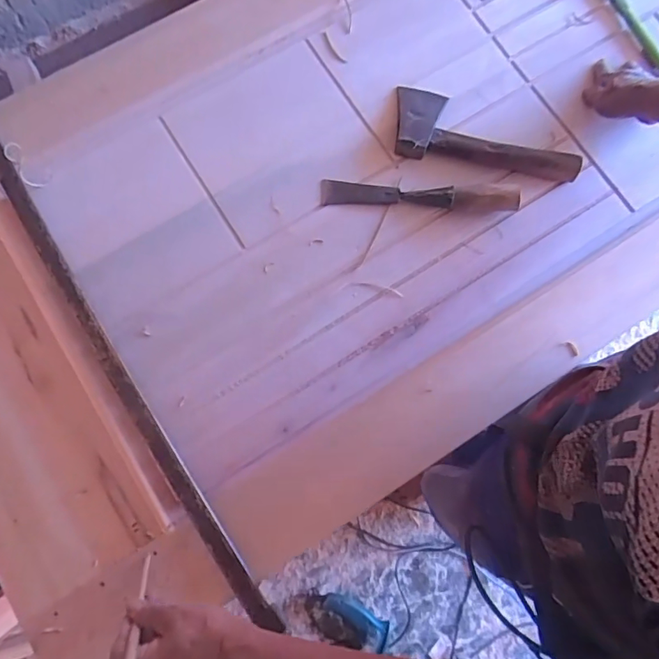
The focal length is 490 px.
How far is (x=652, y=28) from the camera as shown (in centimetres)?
79.5

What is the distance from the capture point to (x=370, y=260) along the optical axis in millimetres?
711

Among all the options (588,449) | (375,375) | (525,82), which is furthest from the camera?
(525,82)

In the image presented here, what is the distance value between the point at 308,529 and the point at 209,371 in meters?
0.25

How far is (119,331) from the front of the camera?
2.190 ft

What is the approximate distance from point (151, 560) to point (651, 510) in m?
0.57

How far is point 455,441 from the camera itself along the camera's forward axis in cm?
65.4

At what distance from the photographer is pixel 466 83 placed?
2.515ft

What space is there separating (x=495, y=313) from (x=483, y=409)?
0.458 ft

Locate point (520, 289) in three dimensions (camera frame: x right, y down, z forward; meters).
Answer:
(0.275, -0.057, 0.707)

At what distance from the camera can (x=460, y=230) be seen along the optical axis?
0.71 meters

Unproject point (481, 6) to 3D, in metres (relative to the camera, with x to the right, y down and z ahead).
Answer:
(0.246, -0.523, 0.796)

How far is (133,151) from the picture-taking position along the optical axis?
0.73m

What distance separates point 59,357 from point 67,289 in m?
0.09

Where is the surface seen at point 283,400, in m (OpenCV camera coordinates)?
(-0.063, 0.097, 0.670)

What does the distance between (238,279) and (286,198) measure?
0.462 ft

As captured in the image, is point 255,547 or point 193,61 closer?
point 255,547

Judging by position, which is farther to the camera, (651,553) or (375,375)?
(375,375)

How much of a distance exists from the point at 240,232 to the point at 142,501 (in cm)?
38.7

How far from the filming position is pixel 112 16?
2.874ft

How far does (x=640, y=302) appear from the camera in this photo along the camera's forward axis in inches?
27.36

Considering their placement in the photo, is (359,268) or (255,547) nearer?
(255,547)

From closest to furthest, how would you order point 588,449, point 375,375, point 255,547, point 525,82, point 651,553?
1. point 651,553
2. point 588,449
3. point 255,547
4. point 375,375
5. point 525,82
